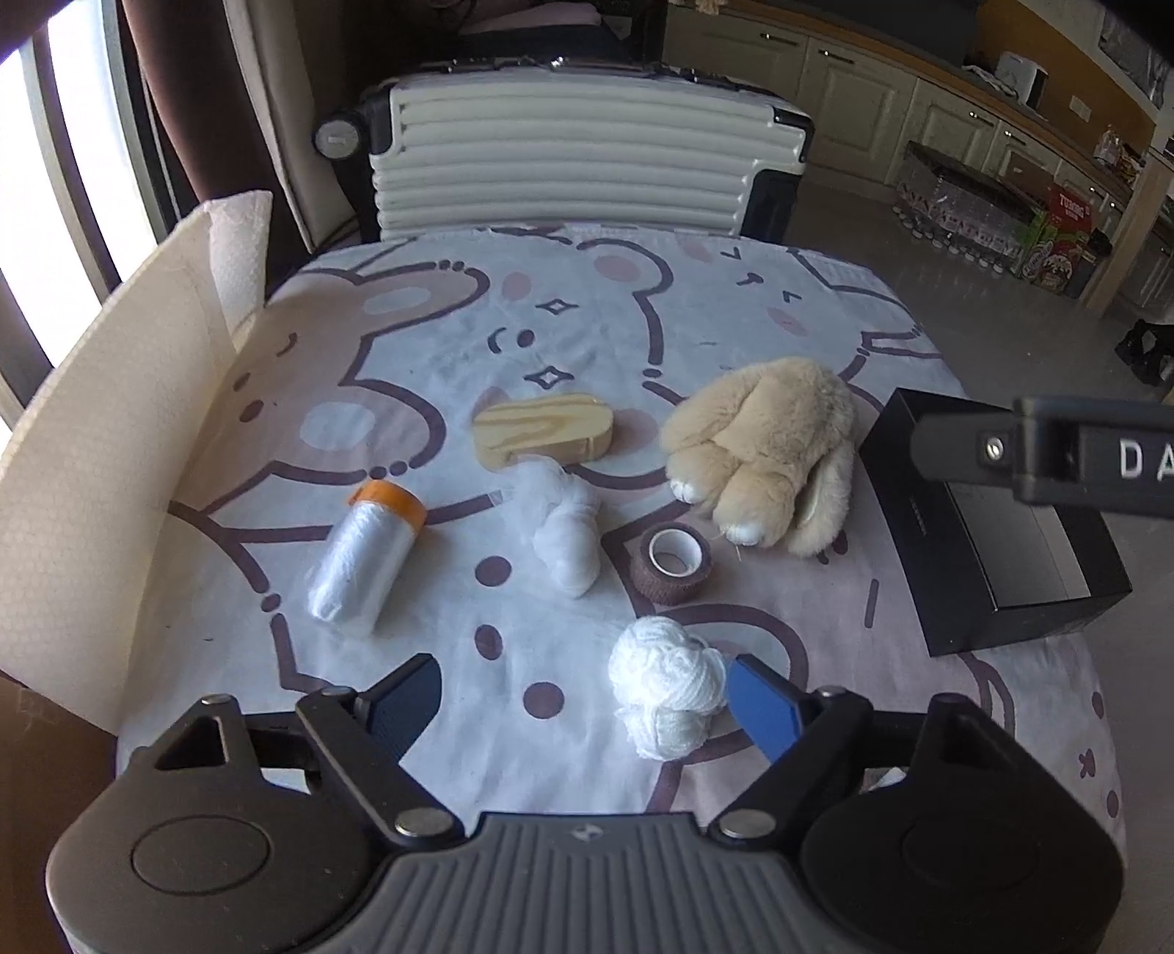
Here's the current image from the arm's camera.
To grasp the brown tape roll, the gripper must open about 44 millimetres.
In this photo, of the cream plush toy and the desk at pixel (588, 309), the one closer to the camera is the cream plush toy.
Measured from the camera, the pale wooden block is 349 millimetres away.
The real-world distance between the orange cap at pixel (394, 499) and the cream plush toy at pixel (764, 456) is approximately 214 millimetres.
